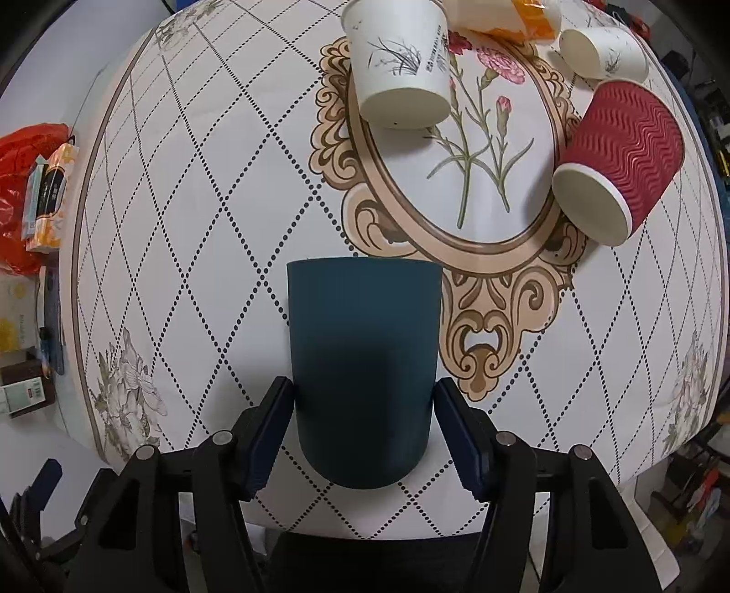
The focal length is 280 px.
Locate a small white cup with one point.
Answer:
[602, 46]

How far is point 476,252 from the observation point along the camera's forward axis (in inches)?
6.07

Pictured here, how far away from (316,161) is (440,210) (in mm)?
83

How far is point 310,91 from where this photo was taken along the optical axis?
157 millimetres

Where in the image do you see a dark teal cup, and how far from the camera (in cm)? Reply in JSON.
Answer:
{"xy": [363, 370], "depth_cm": 9.5}

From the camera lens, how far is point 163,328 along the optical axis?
0.179 m

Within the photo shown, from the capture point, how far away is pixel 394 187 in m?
0.157

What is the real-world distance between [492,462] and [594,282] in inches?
6.39

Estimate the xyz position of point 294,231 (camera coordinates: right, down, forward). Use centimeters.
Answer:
(-4.2, -4.8, 16.5)

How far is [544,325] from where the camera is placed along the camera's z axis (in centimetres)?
15.3

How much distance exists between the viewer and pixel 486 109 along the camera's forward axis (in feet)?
0.477

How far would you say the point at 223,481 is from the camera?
0.177 feet

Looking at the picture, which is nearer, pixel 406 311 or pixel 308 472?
pixel 406 311

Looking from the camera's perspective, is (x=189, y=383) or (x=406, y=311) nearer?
(x=406, y=311)

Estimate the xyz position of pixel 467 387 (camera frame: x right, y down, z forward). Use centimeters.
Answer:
(6.5, 4.7, 16.0)

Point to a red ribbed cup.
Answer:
[621,160]

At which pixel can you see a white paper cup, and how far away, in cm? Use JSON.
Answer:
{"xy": [399, 69], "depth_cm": 10.0}

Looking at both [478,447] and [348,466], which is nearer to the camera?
[478,447]

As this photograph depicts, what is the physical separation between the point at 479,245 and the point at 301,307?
0.369 ft

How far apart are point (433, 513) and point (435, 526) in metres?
0.017

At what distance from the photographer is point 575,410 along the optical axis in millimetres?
153
